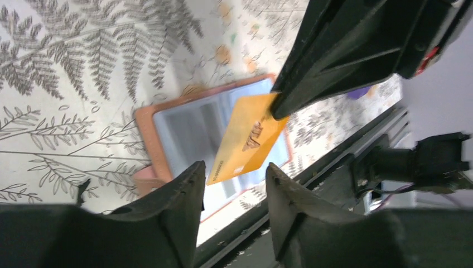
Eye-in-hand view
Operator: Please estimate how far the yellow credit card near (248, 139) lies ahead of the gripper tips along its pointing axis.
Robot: I'd say 21 millimeters.
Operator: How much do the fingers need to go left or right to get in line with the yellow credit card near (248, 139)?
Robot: Estimate: 9 millimeters to the right.
